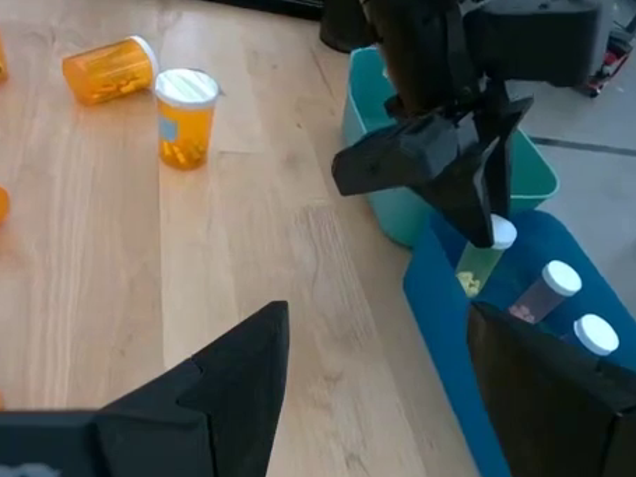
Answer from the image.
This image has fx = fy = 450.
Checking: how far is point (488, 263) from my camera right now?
I'd say 29.5 centimeters.
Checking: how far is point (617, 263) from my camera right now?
I'd say 190.5 centimeters.
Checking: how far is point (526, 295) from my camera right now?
I'd say 33.1 centimeters.
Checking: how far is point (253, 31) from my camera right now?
I'd say 56.9 centimeters.
